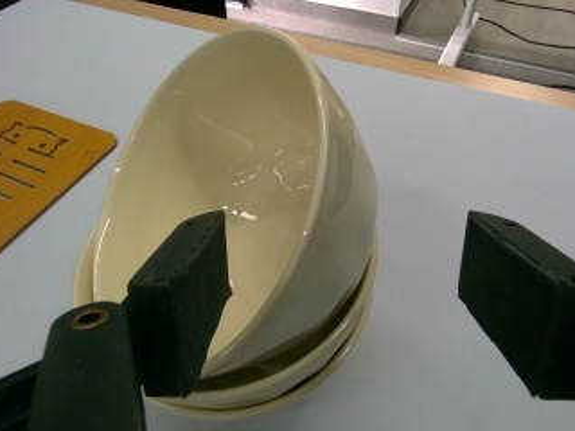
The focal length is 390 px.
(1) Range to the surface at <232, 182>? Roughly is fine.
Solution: about 19 centimetres
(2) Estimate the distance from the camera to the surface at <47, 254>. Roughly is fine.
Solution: about 27 centimetres
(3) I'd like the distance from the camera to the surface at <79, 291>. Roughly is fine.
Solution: about 15 centimetres
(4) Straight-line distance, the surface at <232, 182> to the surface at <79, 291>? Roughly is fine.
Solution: about 8 centimetres
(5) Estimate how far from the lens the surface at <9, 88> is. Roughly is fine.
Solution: about 40 centimetres
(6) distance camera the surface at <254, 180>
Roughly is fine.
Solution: about 19 centimetres
